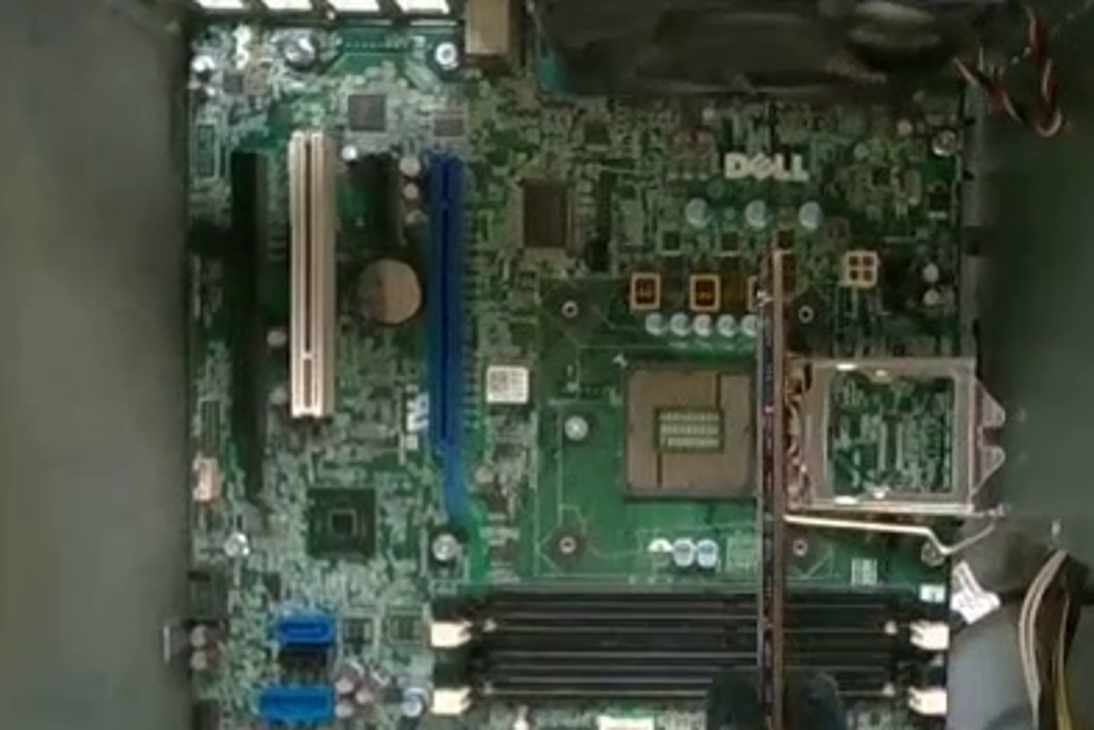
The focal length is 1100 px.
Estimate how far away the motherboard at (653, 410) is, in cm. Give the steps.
Real size ≈ 24.5 cm
Edge pixels: (193, 406), (975, 414)
Apparent size = √((975 - 193)² + (414 - 406)²) = 782 px
Distance from the camera = focal length × real size / apparent size = 1100 × 24.5 / 782 = 34.5 cm
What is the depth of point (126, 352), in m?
0.313
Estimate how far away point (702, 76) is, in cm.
28.5
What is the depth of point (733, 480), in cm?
35.4
